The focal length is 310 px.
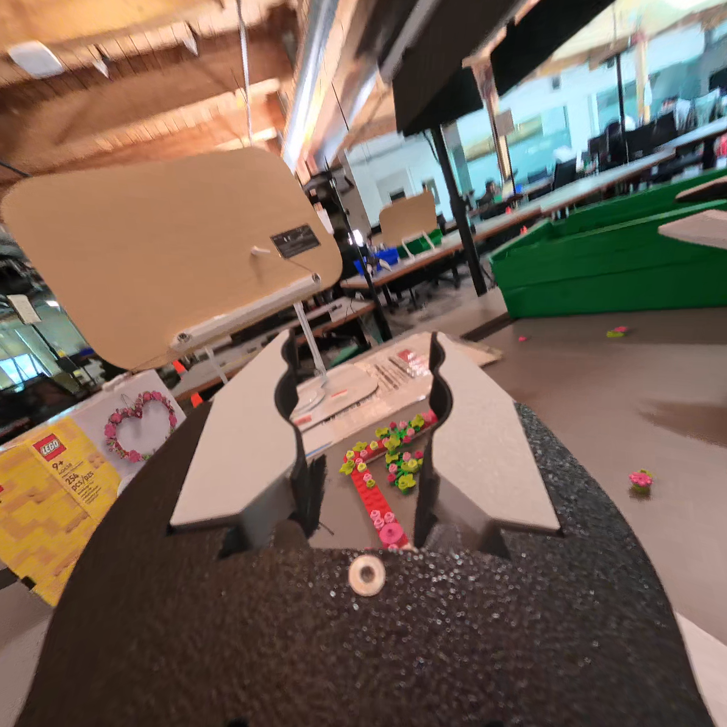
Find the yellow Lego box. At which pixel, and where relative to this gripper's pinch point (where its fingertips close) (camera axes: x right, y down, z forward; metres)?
[51, 495], offset (-0.291, 0.138, 0.132)

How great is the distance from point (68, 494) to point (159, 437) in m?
0.126

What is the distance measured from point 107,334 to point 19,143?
4.847 m

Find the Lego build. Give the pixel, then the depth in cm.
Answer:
[377,476], 27.2 cm

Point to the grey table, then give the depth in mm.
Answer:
(590,413), 244 mm

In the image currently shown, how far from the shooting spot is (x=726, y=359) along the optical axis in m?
0.241

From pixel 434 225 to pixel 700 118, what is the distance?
4604mm

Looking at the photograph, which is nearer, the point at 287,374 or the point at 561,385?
the point at 287,374

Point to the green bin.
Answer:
(609, 271)

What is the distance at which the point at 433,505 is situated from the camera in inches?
2.95

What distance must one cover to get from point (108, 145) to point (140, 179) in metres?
5.622

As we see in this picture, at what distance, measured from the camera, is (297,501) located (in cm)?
7.4

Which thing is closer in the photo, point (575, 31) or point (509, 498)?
point (509, 498)

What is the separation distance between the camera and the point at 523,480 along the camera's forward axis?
0.227 ft

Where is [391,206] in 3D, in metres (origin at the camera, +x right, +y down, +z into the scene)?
(0.161, -0.895, 1.736)

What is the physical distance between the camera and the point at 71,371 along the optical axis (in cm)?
399.9

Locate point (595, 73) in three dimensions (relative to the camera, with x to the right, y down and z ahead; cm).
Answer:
(351.4, -439.1, 461.5)

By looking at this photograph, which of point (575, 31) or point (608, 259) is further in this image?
point (575, 31)

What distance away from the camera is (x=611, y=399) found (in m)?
0.249

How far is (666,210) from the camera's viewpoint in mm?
420

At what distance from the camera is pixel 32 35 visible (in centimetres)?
216.2

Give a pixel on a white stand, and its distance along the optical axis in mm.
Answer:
(157, 255), 365 mm
